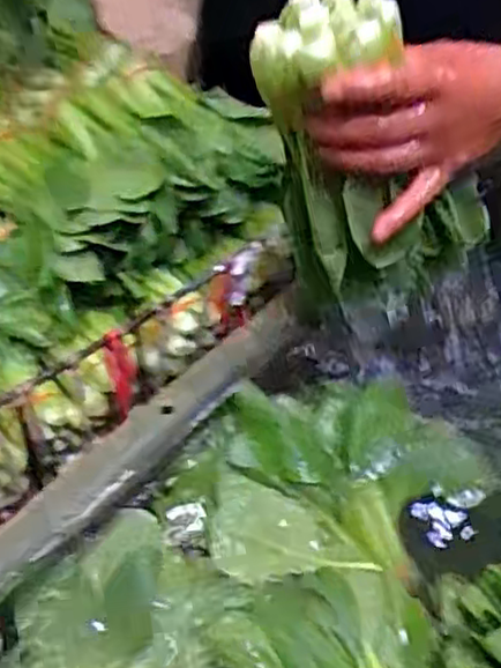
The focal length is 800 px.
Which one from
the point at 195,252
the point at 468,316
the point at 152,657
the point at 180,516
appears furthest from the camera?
the point at 195,252

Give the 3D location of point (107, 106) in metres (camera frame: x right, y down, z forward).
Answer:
(-0.147, -0.232, 0.881)

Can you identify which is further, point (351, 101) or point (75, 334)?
point (75, 334)

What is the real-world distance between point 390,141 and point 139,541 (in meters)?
0.340

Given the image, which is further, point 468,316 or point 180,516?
point 468,316

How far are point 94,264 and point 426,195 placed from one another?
0.317m

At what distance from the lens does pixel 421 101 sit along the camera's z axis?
1.851 feet

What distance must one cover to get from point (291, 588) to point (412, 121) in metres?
0.343

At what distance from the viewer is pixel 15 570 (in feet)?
1.826

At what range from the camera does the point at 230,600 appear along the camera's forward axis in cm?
56.9

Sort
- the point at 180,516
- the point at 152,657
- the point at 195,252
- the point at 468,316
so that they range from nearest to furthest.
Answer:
the point at 152,657 → the point at 180,516 → the point at 468,316 → the point at 195,252

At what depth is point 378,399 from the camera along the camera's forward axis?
0.697 metres

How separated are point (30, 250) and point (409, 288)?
1.165ft

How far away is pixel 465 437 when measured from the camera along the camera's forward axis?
689 millimetres

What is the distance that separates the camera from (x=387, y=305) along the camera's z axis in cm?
67.8

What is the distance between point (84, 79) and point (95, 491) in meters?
0.502

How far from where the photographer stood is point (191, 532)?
0.599 m

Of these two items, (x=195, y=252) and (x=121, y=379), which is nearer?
(x=121, y=379)

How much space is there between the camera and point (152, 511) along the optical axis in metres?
0.606

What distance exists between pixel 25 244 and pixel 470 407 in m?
0.441

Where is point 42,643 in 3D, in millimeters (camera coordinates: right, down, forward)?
(-144, 213, 536)

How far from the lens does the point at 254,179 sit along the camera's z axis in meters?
0.833

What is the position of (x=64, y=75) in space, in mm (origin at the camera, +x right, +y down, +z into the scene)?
(-200, -274, 920)
